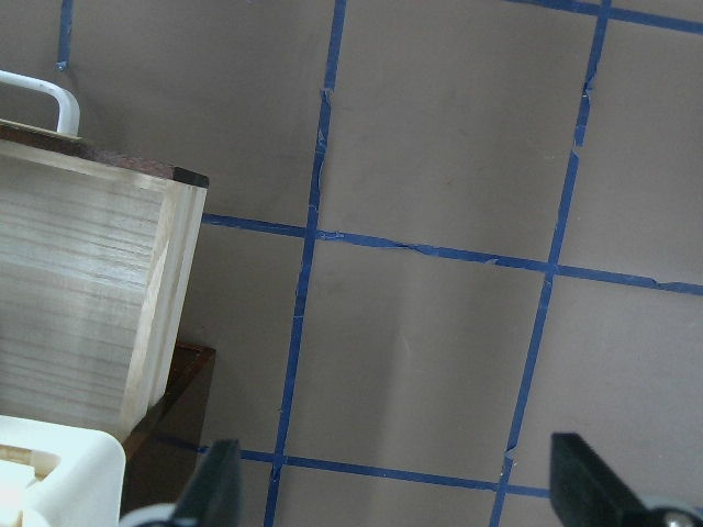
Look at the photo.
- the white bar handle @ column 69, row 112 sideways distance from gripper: 20 cm to the left
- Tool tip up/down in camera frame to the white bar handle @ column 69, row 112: up
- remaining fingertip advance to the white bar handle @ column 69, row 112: 19 cm
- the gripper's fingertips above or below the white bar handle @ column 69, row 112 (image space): below
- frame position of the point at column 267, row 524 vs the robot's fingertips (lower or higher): lower
